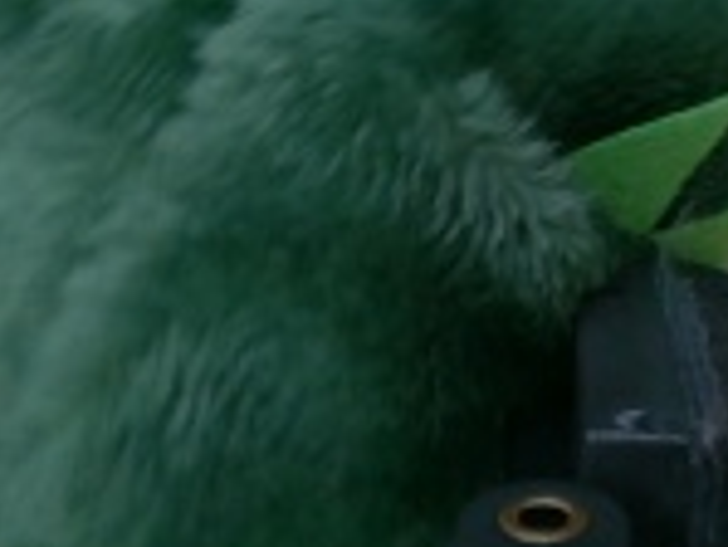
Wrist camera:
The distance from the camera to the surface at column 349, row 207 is 0.086 m.
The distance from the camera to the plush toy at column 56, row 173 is 0.095 m.
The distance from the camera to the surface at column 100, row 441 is 0.087 m.
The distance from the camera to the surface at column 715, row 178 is 0.099 m.
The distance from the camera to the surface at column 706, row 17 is 0.092 m.
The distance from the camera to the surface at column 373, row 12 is 0.089 m.
